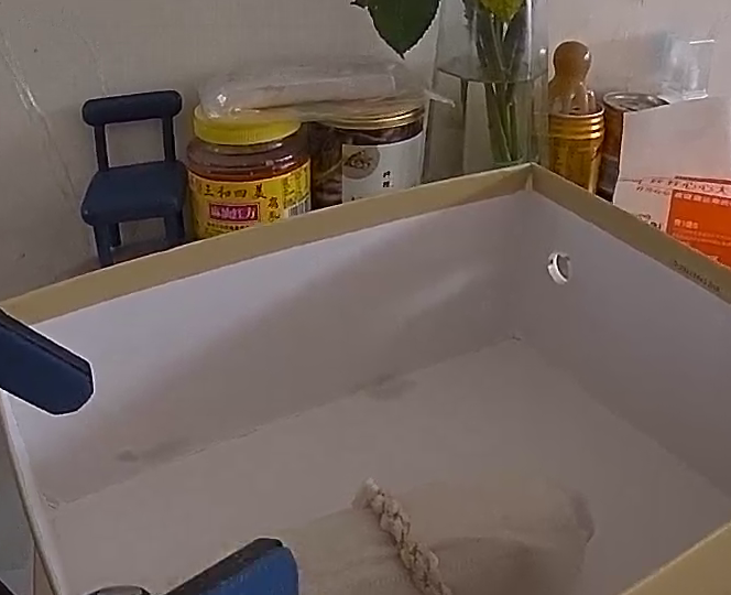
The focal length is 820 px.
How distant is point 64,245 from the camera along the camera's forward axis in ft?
2.071

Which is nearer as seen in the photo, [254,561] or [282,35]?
[254,561]

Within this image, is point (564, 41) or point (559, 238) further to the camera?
point (564, 41)

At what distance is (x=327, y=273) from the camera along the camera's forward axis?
41.5 centimetres

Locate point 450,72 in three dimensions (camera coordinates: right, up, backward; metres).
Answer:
(0.056, 0.160, -0.571)

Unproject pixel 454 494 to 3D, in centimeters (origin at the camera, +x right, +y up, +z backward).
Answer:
(3.2, -7.4, -30.5)

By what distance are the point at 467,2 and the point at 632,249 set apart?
0.239m

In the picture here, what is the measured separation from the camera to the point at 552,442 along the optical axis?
0.420 m

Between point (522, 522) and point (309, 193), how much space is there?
1.204ft

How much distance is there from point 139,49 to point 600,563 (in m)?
0.467

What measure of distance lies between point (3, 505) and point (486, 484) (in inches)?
24.12

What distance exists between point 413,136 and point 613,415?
25.7 centimetres

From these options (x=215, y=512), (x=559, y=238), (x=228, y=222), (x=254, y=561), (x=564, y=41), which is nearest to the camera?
(x=254, y=561)

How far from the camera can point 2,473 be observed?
2.390 feet

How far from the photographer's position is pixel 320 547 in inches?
11.09

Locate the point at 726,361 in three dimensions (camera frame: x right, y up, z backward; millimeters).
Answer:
(168, -30, -359)

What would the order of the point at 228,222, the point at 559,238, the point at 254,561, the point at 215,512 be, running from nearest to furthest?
the point at 254,561 < the point at 215,512 < the point at 559,238 < the point at 228,222

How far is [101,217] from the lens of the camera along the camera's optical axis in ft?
1.854

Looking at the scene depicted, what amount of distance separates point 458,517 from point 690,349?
0.520 feet

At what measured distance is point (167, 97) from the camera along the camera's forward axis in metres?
0.587

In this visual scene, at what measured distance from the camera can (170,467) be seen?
1.340ft

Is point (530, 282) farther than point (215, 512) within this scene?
Yes

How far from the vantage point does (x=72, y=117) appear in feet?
1.921
